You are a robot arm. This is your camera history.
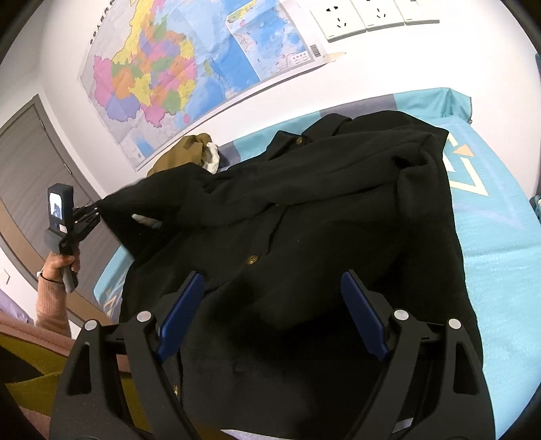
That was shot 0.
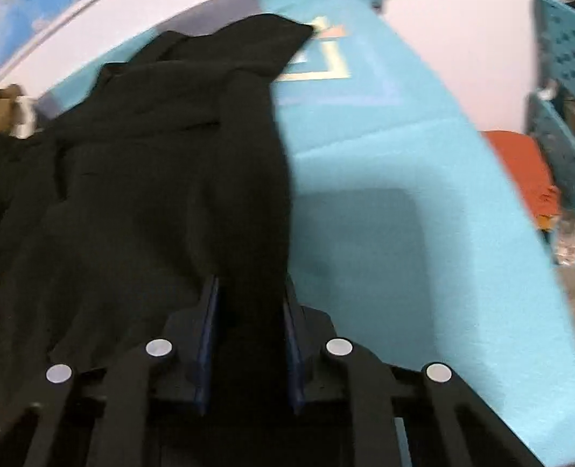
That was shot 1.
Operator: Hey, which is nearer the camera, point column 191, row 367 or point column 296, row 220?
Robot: Point column 191, row 367.
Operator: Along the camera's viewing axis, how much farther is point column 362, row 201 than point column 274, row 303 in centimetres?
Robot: 3.9 cm.
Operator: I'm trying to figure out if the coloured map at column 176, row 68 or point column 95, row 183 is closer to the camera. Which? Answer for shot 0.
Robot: The coloured map at column 176, row 68.
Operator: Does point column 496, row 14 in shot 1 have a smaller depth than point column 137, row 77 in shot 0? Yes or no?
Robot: Yes.
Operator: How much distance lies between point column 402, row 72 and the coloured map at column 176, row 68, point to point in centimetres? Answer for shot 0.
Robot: 56.6 cm.
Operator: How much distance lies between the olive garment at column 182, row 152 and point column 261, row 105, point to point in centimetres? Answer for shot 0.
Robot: 23.3 cm.
